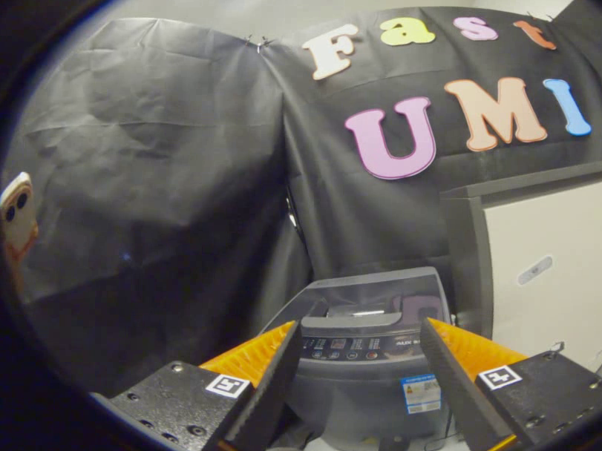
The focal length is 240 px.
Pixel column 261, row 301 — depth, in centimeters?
63.9
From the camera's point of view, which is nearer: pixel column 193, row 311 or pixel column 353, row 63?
pixel column 193, row 311
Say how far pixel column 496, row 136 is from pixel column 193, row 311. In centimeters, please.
88.9
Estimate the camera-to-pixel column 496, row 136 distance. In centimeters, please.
44.5
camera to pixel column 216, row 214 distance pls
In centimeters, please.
56.2
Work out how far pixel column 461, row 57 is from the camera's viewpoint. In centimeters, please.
43.6
